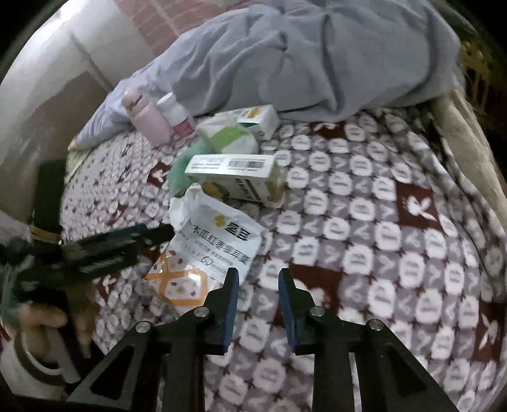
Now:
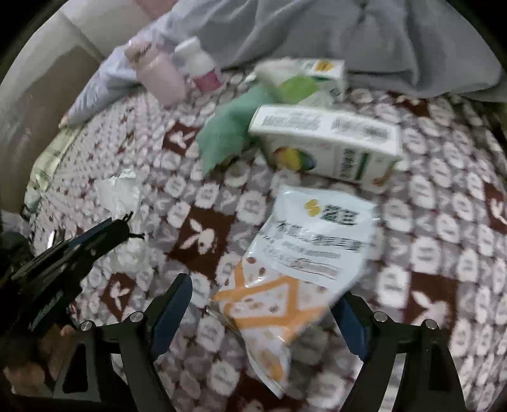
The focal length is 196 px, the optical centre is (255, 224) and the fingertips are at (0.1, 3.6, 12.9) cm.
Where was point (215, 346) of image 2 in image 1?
[159, 311]
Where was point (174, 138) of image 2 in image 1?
[155, 174]
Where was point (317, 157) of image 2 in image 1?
[225, 186]
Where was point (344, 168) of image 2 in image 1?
[246, 192]
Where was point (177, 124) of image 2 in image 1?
[159, 163]
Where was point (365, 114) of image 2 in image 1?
[283, 147]
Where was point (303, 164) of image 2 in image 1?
[222, 192]
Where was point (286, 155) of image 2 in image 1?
[209, 187]
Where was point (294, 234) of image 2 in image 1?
[203, 236]
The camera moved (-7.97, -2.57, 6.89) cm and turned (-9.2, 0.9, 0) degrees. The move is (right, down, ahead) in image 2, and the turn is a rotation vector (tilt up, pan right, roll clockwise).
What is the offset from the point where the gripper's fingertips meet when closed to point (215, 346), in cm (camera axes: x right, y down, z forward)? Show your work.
Same point in image 1: (159, 311)
Lens distortion: large, but it has little effect on this depth
Corrected for the turn = (159, 311) rotated by (9.2, -0.9, 0) degrees = (161, 276)
Shift in y = 276 - 346 = -70 px
Pixels from centre = 276 - 224 = 52 px
Depth = (focal length × move down - pixels from centre × move ahead) / shift = (196 × (-2.57) - 52 × 6.89) / (-70) = (-503.72 - 358.28) / (-70) = -862 / (-70) = 12.3 cm
Right of the camera ≈ -2.9 cm
Down from the camera ≈ 9.0 cm
From the fingertips = (right, down, depth) - fingertips = (-2.9, 9.0, 12.3) - (0.1, 3.6, 12.9) = (-3.0, 5.4, -0.6) cm
Would closing now pinch that exact spot? no
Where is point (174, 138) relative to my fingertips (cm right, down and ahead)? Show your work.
Same point in image 1: (155, 174)
Lens distortion: too large to triangulate
Depth by eye ≈ 23.2 cm
Right of the camera ≈ -11.0 cm
Down from the camera ≈ -11.8 cm
From the fingertips = (right, down, depth) - fingertips = (-11.0, -11.8, 23.2) - (0.1, 3.6, 12.9) = (-11.1, -15.4, 10.3) cm
Would closing now pinch that exact spot? no
